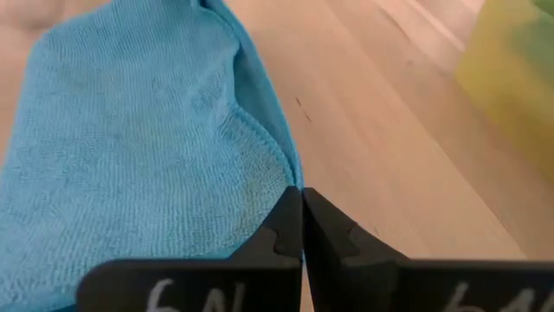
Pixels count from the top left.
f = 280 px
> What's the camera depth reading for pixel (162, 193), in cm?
Estimated at 14.3 cm.
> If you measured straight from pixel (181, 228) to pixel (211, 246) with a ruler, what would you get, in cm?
~1.8 cm
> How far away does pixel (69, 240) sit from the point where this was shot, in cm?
I'd estimate 12.6 cm.
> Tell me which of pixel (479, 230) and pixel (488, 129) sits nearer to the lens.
Pixel (479, 230) is in front.
